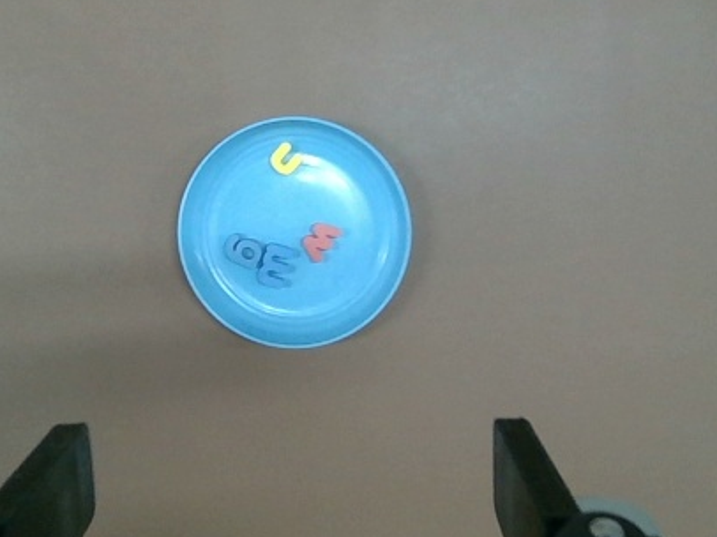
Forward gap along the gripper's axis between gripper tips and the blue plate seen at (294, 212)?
roughly 432 mm
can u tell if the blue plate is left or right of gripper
left
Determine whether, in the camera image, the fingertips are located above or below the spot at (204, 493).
above
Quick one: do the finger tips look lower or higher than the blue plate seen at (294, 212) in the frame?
lower
